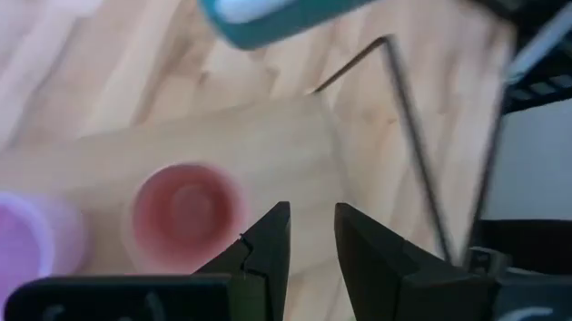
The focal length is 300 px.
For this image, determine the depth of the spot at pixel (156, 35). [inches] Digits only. 14.1
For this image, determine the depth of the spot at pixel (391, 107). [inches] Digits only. 17.4
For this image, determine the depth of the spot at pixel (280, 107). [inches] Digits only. 13.5
